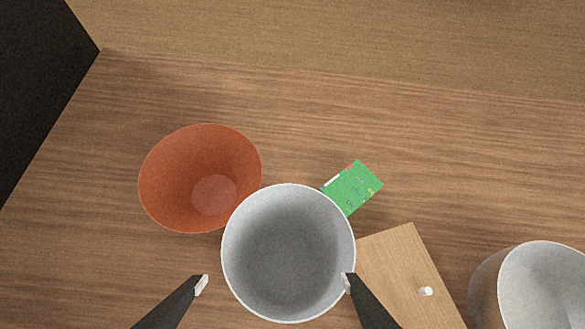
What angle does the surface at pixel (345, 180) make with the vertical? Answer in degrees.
90°.
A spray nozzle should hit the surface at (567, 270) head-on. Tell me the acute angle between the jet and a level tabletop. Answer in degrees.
9°.
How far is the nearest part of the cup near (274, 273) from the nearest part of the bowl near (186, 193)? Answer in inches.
0.6 inches.
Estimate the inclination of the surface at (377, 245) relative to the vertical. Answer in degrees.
90°.
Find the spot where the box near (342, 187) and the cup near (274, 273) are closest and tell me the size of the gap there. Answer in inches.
1.9 inches.
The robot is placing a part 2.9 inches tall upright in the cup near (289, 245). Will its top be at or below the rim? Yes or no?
Yes.
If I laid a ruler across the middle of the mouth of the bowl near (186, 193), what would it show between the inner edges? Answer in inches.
5.0 inches.
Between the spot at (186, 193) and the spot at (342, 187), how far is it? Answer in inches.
7.7 inches.
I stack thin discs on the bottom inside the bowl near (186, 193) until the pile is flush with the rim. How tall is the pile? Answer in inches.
2.5 inches.
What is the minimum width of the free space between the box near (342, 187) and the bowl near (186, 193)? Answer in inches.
3.2 inches.
